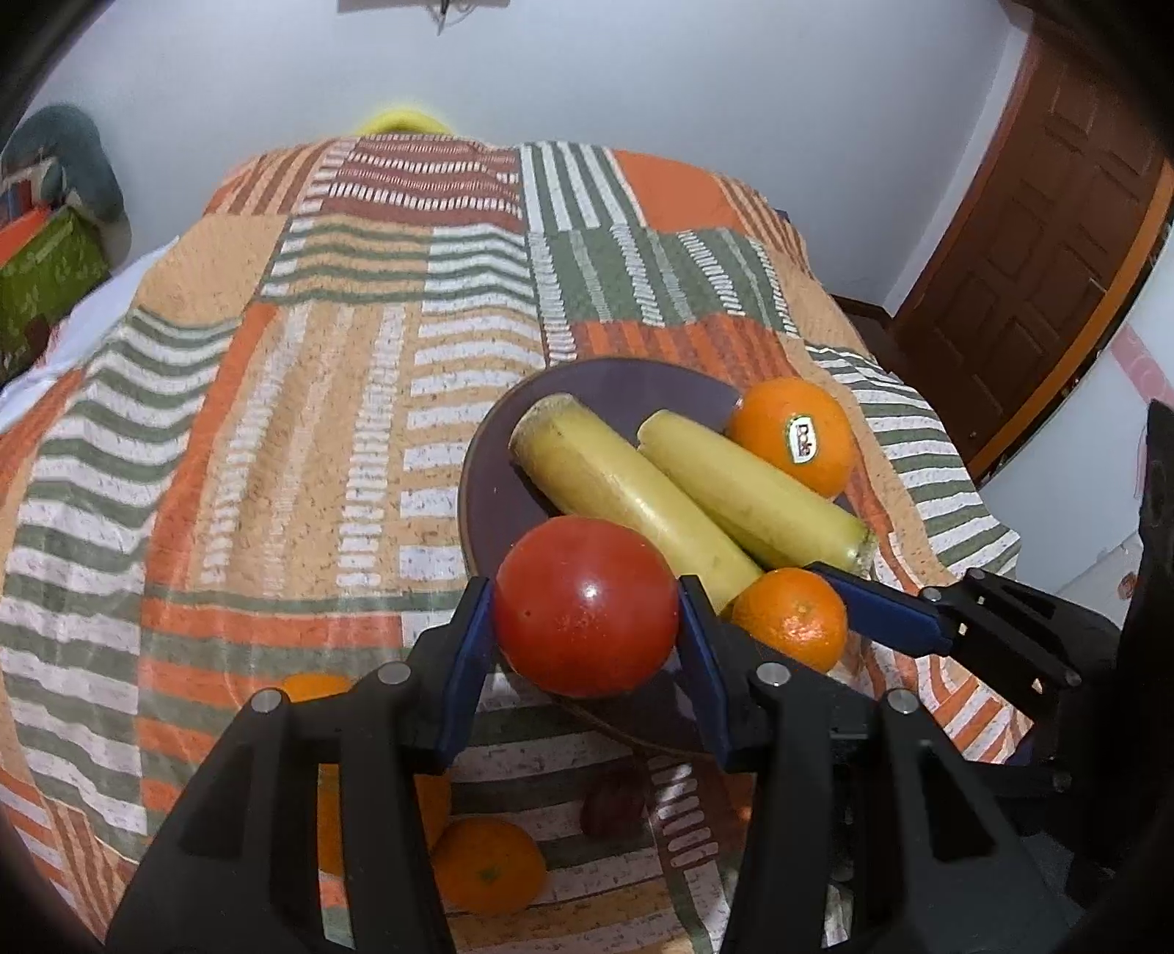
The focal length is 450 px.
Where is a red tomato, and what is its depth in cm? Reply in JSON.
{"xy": [585, 597], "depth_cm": 9.4}
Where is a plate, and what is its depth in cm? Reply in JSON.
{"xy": [499, 505], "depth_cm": 16.3}
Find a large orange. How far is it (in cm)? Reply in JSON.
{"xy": [789, 422], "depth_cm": 17.8}
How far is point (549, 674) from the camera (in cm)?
9.5
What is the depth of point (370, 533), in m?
0.156
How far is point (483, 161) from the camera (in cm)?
37.7
